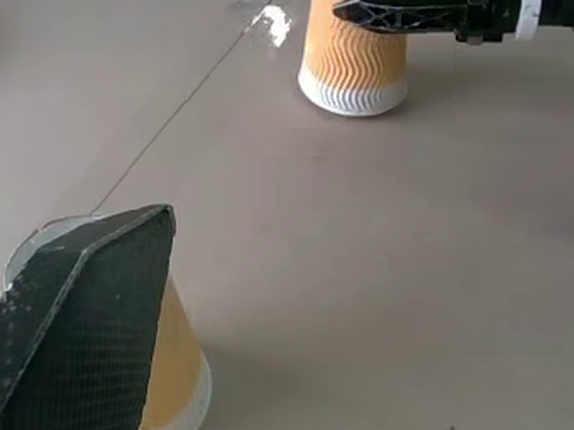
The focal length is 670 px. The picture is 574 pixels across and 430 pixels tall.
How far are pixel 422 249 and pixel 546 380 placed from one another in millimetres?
93

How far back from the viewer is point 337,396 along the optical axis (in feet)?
0.983

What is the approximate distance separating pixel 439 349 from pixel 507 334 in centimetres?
3.6

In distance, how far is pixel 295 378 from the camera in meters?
0.306

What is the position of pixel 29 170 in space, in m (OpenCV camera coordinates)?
(-0.152, -0.027, 0.406)

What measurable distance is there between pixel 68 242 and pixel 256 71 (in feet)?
1.351

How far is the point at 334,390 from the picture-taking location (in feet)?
0.989

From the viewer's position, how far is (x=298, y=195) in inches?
15.36

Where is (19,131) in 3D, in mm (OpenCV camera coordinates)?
(-167, -53, 430)

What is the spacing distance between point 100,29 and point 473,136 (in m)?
0.294

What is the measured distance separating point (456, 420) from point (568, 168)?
0.192 metres

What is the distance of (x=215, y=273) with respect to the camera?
350 millimetres

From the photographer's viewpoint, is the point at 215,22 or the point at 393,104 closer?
the point at 393,104

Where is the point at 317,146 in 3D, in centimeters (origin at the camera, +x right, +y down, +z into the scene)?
(2.0, -4.3, 42.0)

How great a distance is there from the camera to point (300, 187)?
1.299 ft

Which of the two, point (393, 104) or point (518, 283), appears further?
point (393, 104)

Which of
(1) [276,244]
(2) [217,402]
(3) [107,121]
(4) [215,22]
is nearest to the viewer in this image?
(2) [217,402]

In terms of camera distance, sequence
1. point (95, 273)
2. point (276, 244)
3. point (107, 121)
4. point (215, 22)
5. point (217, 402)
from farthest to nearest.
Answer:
point (215, 22) > point (107, 121) > point (276, 244) > point (217, 402) > point (95, 273)

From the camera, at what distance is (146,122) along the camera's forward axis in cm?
43.9

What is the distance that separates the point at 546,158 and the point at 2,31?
1.325ft

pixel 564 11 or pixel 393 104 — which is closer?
pixel 564 11

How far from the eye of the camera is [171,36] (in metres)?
0.511

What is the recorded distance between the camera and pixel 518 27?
1.175ft
